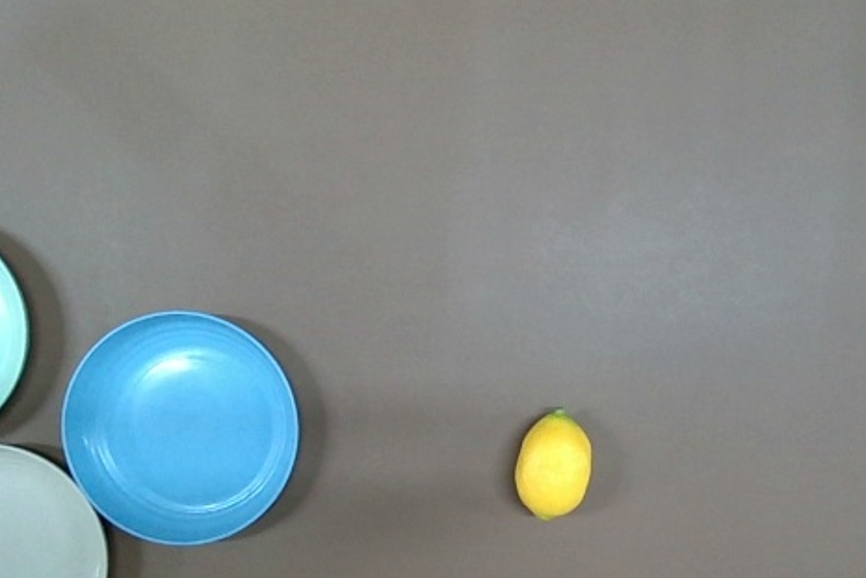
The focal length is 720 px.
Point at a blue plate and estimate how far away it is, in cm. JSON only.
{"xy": [181, 411], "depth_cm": 62.0}
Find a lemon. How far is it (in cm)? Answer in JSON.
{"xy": [552, 472], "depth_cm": 57.3}
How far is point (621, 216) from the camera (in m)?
0.621
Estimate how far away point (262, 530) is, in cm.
63.3
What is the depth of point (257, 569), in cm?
63.5
